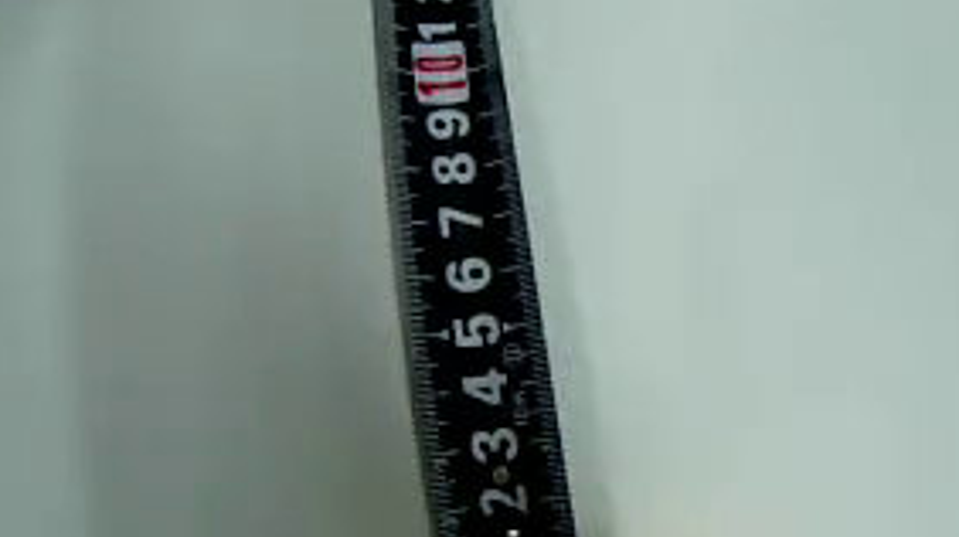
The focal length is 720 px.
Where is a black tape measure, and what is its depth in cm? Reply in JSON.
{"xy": [477, 365], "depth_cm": 11.7}
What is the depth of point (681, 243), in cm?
13.8
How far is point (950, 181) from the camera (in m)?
0.14
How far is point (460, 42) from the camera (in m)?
0.13
